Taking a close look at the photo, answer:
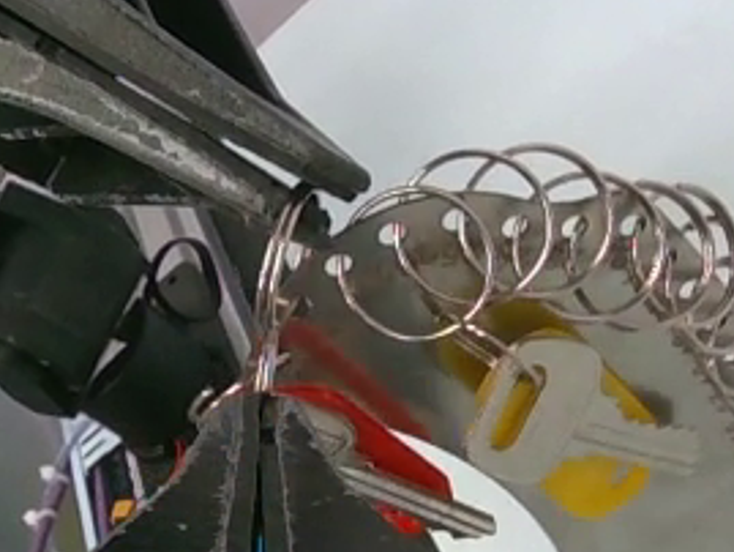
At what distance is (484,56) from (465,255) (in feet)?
1.397

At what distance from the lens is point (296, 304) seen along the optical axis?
0.159 m

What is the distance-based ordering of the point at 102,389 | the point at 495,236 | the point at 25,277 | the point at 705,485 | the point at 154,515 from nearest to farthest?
the point at 154,515, the point at 495,236, the point at 705,485, the point at 25,277, the point at 102,389

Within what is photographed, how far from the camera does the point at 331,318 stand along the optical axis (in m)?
0.161

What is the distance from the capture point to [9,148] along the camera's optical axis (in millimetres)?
203

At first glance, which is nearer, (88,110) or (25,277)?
(88,110)

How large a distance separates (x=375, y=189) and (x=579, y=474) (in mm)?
394

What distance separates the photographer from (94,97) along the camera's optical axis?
149mm

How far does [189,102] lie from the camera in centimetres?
14.8

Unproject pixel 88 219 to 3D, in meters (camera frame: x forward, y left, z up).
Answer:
(0.461, 0.122, 0.024)

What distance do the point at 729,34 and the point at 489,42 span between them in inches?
5.34

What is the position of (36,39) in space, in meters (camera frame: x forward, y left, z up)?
(0.152, 0.048, 0.034)

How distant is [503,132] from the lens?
0.529m

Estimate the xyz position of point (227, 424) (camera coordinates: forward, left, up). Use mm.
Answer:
(127, 17, -18)

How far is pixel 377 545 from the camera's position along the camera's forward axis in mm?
92

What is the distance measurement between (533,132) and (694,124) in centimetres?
8.1

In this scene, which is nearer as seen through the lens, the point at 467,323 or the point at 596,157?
the point at 467,323

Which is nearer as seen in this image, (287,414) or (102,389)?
(287,414)

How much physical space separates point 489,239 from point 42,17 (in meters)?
0.073

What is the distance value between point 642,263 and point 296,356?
5.5cm

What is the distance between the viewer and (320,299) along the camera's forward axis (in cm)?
16.0

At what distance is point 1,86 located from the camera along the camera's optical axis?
0.150 meters

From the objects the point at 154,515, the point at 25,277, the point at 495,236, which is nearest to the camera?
the point at 154,515
